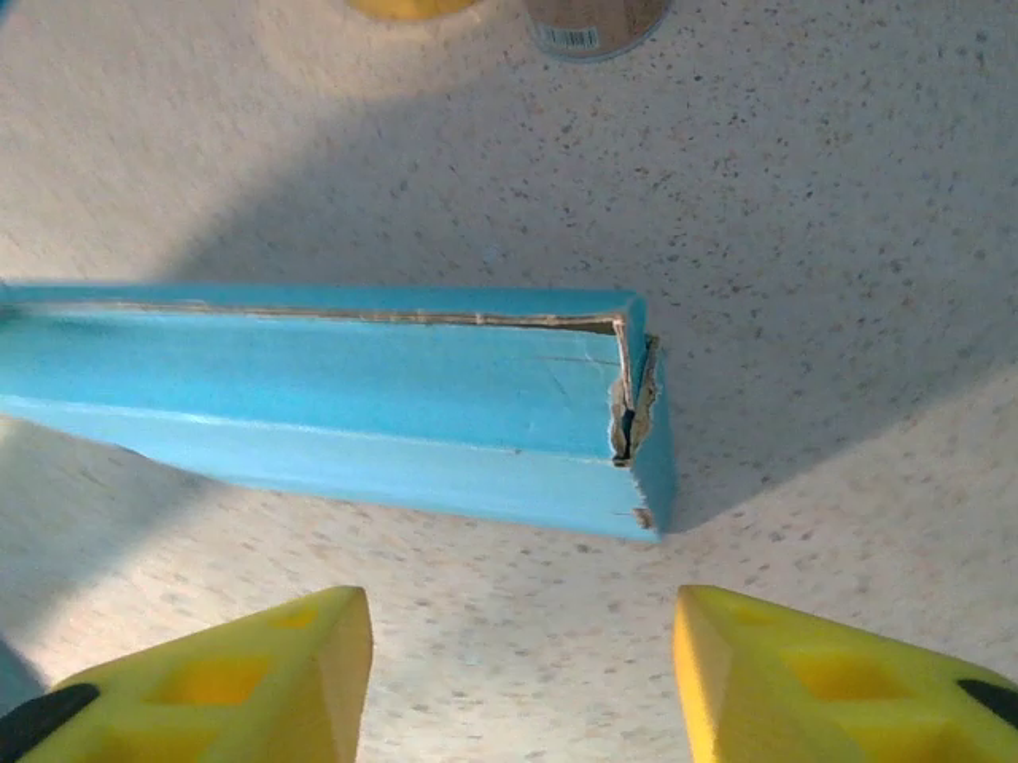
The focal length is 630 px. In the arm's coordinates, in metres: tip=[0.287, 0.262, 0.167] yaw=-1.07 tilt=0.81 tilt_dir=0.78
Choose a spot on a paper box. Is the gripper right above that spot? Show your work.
Paper box: at (350, 406)
Going straight down, the gripper lands at: (633, 597)
Gap right in the picture ≈ -0.043 m
Gap up in the picture ≈ 0.042 m
Picture right, in the arm's axes = (cos(yaw), sin(yaw)) = (cos(-1.07), sin(-1.07)) = (0.480, -0.877)
Picture up, in the arm's axes = (-sin(yaw), cos(yaw)) = (0.877, 0.480)
Move = gap right * picture right + gap up * picture up = -0.043 * (0.480, -0.877) + 0.042 * (0.877, 0.480) = (0.016, 0.058) m
Goal = tip + move = (0.287, 0.262) + (0.016, 0.058) = (0.303, 0.320) m
Distance to move = sqrt(0.016^2 + 0.058^2) = 0.060 m
Lined up (within 0.02 m)? 0.060 >= 0.02, so no
